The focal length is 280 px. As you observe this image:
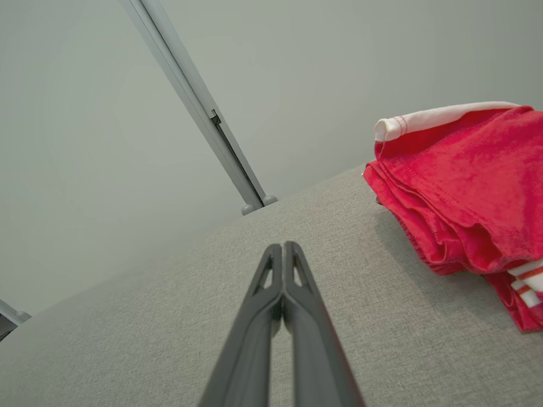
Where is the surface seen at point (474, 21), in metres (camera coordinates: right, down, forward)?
(0.447, -0.401, 0.614)

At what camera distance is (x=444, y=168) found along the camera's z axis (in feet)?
0.64

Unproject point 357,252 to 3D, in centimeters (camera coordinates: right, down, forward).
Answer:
(7.9, 4.6, 25.0)

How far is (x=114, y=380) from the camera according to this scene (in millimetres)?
258

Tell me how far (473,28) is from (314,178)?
0.48 meters

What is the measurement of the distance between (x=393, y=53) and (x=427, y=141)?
1.755ft

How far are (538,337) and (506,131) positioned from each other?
14.2 centimetres

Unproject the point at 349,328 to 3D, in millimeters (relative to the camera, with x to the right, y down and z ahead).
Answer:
(56, 90, 191)

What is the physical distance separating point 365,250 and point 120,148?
70.8 cm

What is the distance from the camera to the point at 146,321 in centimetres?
31.4

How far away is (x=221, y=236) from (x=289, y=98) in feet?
1.36

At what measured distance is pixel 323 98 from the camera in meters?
0.69

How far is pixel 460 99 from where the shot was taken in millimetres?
679

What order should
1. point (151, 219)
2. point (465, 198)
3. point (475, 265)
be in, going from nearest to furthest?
1. point (475, 265)
2. point (465, 198)
3. point (151, 219)

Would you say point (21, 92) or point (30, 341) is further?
point (21, 92)

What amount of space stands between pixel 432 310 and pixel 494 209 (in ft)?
0.24

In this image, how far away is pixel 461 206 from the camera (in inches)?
6.50

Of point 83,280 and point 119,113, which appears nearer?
point 119,113

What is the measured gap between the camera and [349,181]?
0.39 m

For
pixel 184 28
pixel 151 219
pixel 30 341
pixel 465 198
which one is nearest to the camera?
pixel 465 198

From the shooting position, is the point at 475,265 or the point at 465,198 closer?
the point at 475,265

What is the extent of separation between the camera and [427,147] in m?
0.22

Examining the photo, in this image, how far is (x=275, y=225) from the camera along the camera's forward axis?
37.0cm
